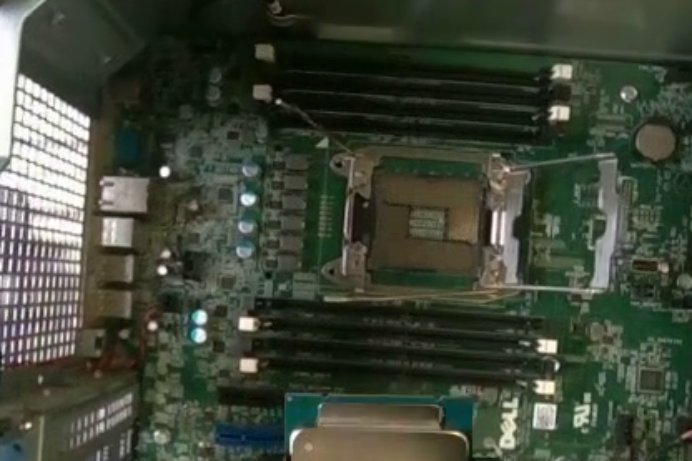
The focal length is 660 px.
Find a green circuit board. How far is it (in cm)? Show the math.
Position in the image: (589, 445)
Edges: (138, 288), (691, 305)
Apparent span = √((691 − 138)² + (305 − 288)²) = 553 px
Physical span ≈ 28.2 cm
Depth = focal length × physical span ÷ apparent span = 660 × 28.2 ÷ 553 = 33.7 cm
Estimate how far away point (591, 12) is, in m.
0.29
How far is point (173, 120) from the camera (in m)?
0.34
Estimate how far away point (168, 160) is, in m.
0.34
